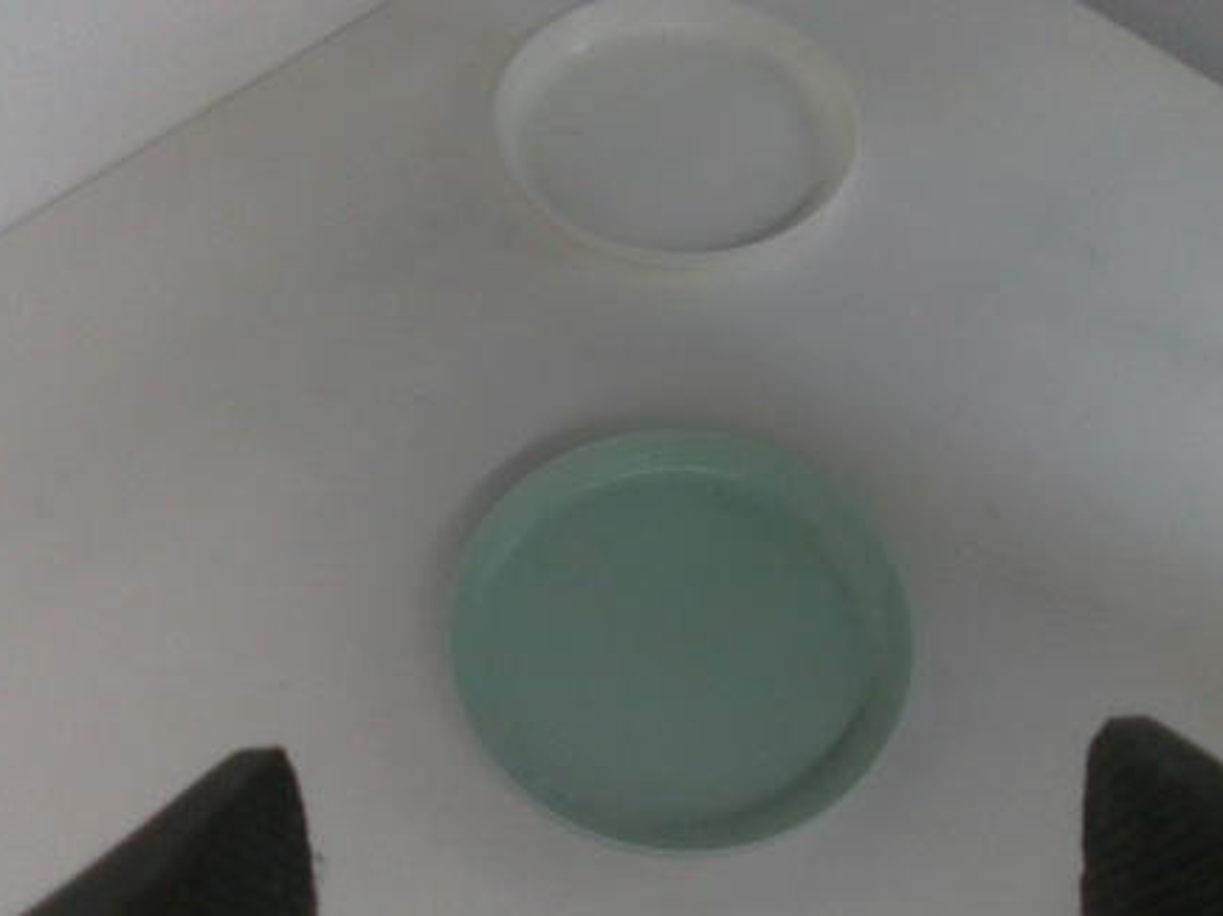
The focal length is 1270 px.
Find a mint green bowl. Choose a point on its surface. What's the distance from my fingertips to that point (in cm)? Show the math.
Where the fingertips would meet: at (704, 840), depth ≈ 11.9 cm
Mint green bowl: at (683, 638), depth ≈ 54.1 cm
Ahead = object depth − fingertip depth = 54.1 − 11.9 = 42.2 cm
Right of the fingertips ≈ 0.5 cm
Down from the fingertips ≈ 2.4 cm
Distance = √(ahead² + right² + down²) = √(42.2² + 0.5² + 2.4²) = 42.3 cm
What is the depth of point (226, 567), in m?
0.553
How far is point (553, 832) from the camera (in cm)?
49.4
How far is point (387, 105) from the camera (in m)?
0.720
